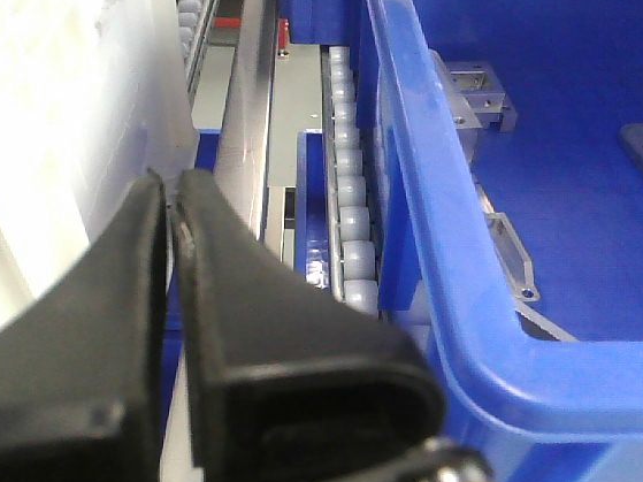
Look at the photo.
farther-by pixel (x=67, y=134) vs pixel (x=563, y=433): 69 mm.
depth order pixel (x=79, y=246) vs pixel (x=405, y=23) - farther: Pixel (x=405, y=23).
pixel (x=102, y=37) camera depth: 232 mm.
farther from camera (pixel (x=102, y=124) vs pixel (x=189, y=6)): Pixel (x=189, y=6).
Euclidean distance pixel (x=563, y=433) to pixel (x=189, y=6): 579 mm.
